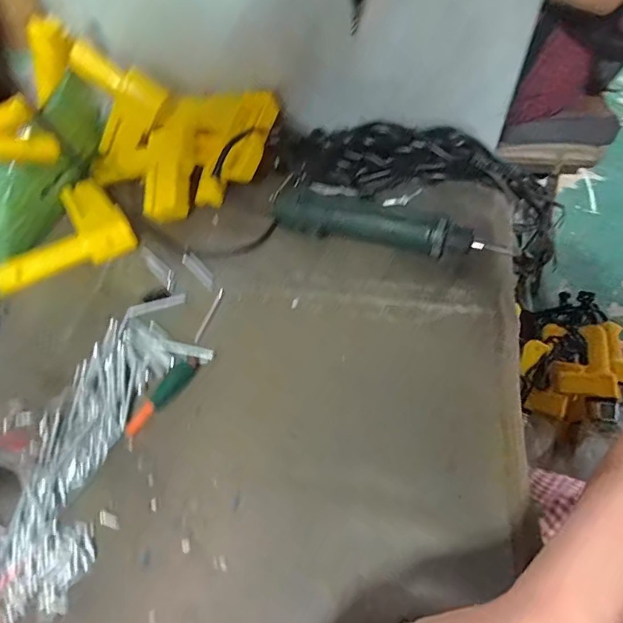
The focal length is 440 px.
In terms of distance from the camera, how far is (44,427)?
358mm

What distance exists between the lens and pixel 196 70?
567 millimetres

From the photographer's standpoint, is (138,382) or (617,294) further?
(617,294)

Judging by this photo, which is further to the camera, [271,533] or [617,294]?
[617,294]

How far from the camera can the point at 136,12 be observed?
512mm

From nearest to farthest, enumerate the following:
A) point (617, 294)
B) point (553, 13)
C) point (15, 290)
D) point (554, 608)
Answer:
1. point (554, 608)
2. point (15, 290)
3. point (553, 13)
4. point (617, 294)

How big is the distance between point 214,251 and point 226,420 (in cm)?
19.7

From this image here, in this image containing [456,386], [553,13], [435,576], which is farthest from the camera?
[553,13]

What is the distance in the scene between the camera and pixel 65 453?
34.5cm

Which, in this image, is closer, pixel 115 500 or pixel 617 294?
pixel 115 500

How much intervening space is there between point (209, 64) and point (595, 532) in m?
0.608

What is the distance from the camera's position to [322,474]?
1.075 ft

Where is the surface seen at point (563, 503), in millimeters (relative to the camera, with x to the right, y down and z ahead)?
(228, 174, 402)

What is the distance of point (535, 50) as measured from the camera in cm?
95.0

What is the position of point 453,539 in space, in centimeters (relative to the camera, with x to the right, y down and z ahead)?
(9.5, 15.1, 29.5)

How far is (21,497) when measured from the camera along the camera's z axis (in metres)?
0.327

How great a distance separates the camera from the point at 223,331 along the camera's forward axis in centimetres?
41.3

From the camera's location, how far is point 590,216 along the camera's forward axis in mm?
1577

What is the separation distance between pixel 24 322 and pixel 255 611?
0.338m

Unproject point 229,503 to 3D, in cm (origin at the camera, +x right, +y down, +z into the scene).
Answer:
(-5.9, 13.8, 31.8)

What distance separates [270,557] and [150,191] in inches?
15.64

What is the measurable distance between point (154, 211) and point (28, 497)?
0.997 feet

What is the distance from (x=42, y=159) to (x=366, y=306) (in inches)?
14.09
